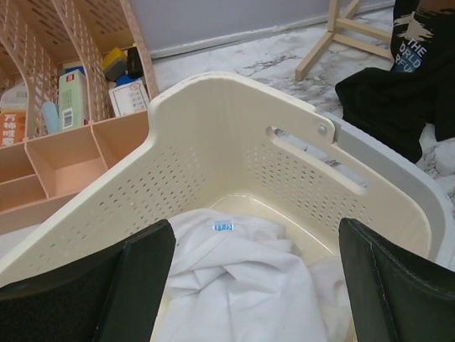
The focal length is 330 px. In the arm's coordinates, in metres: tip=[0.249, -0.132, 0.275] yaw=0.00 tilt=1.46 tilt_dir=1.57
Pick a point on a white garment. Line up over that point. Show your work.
White garment: pixel (245, 321)
Spot straight below the gripper: (267, 320)
Offset right in the picture ≈ -0.021 m
Offset up in the picture ≈ 0.000 m
Picture right, in the arm's axes = (cos(yaw), sin(yaw)) = (cos(0.00), sin(0.00)) = (1.000, 0.000)
Picture up, in the arm's axes = (-sin(yaw), cos(yaw)) = (0.000, 1.000)
Move = offset right × picture right + offset up × picture up = -0.021 × (1.000, 0.000) + 0.000 × (0.000, 1.000) = (-0.021, 0.000) m
Target = tip + move = (0.249, -0.132) + (-0.021, 0.000) = (0.228, -0.132) m
Distance to move = √((-0.021)² + 0.000²) = 0.021 m
Lined up to begin with (within 0.02 m)? 0.021 ≥ 0.02, so no
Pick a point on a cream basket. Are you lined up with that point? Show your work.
Cream basket: pixel (211, 153)
Spot straight below the gripper: (267, 320)
Offset right in the picture ≈ -0.061 m
Offset up in the picture ≈ 0.173 m
Picture right, in the arm's axes = (cos(yaw), sin(yaw)) = (cos(0.00), sin(0.00)) = (1.000, 0.000)
Picture up, in the arm's axes = (-sin(yaw), cos(yaw)) = (0.000, 1.000)
Move = offset right × picture right + offset up × picture up = -0.061 × (1.000, 0.000) + 0.173 × (0.000, 1.000) = (-0.061, 0.173) m
Target = tip + move = (0.249, -0.132) + (-0.061, 0.173) = (0.188, 0.041) m
Distance to move = √((-0.061)² + 0.173²) = 0.183 m
Lined up (within 0.02 m)? 0.183 ≥ 0.02, so no
